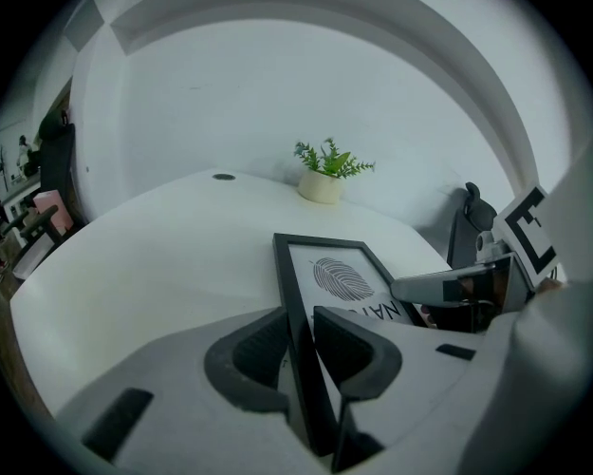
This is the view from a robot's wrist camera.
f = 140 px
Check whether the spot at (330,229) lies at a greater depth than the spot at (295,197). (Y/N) N.
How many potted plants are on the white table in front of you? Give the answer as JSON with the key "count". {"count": 1}
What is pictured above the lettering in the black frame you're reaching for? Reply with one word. Leaf
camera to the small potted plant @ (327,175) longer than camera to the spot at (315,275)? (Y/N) Y.
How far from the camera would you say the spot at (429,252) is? 342 mm.
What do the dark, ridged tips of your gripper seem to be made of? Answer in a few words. Black rubber or soft plastic
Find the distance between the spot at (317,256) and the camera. 167 mm.
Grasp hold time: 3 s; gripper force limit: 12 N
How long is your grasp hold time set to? Your grasp hold time is set to 3 s.
